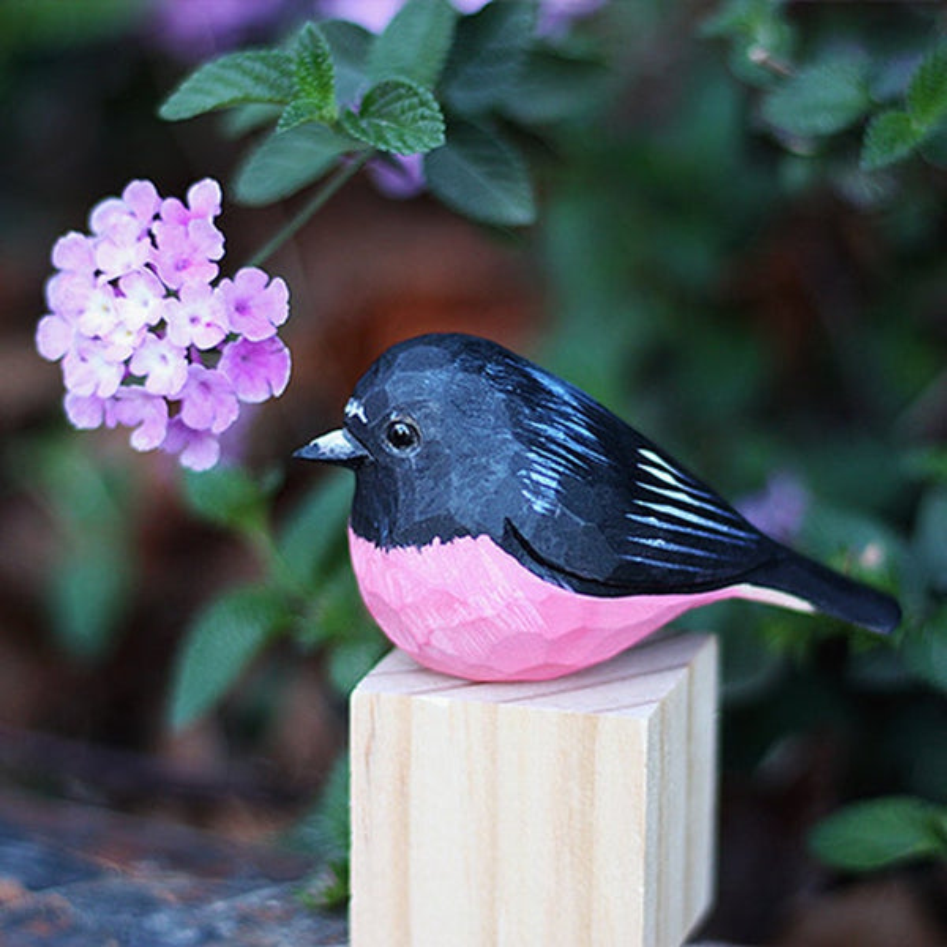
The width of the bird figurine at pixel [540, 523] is 0.040 m.
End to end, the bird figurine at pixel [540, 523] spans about 0.080 m.
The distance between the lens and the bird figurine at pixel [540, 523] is 0.282 m.
